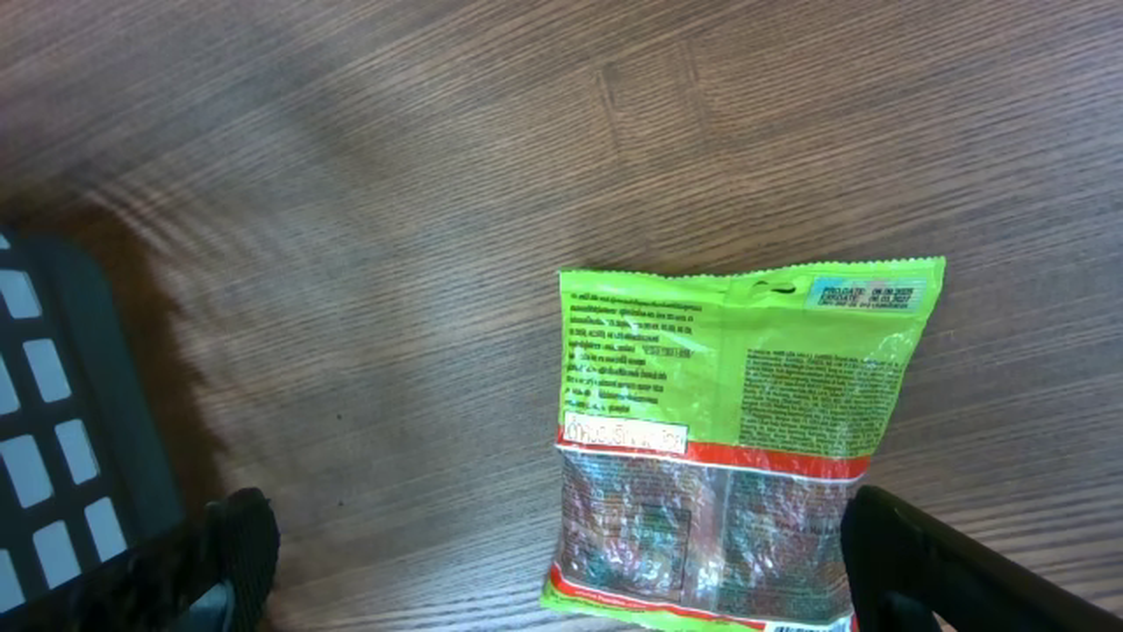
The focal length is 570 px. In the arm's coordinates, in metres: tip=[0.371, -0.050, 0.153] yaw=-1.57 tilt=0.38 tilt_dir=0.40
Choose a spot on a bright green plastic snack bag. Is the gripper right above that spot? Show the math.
Bright green plastic snack bag: pixel (734, 371)
Going straight down, the gripper lands at: (613, 368)
Error right in the image ≈ 0.047 m
Error up in the image ≈ 0.001 m
Image right, in the arm's axes = (cos(yaw), sin(yaw)) = (cos(-1.57), sin(-1.57)) = (0.001, -1.000)
Image up, in the arm's axes = (-sin(yaw), cos(yaw)) = (1.000, 0.001)
Move = error right × image right + error up × image up = 0.047 × (0.001, -1.000) + 0.001 × (1.000, 0.001) = (0.001, -0.047) m
Goal = tip + move = (0.371, -0.050) + (0.001, -0.047) = (0.372, -0.097) m
Distance to move = √(0.001² + (-0.047)²) = 0.047 m
Lined up (within 0.02 m)? 0.047 ≥ 0.02, so no
